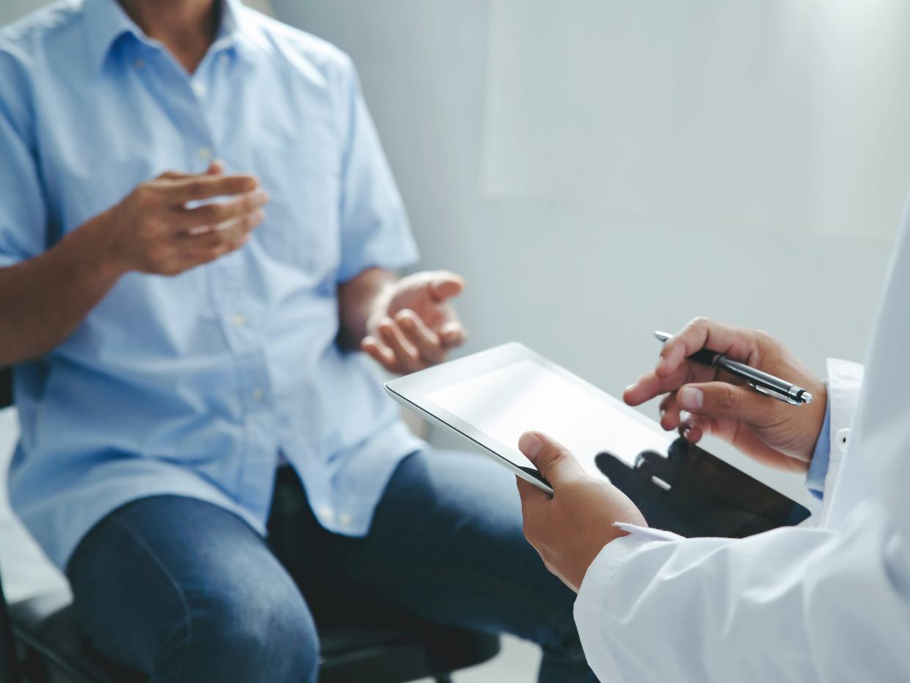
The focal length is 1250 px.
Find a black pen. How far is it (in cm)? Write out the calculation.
Position in the image: (749, 375)
Edges: (654, 333), (811, 401)
Span in pixels = √((811 − 654)² + (401 − 333)²) = 171 px
Physical span ≈ 12.5 cm
Depth = focal length × physical span ÷ span in pixels = 1250 × 12.5 ÷ 171 = 91.4 cm
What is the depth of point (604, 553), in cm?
76.3
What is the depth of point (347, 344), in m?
1.322
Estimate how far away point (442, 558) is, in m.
1.099
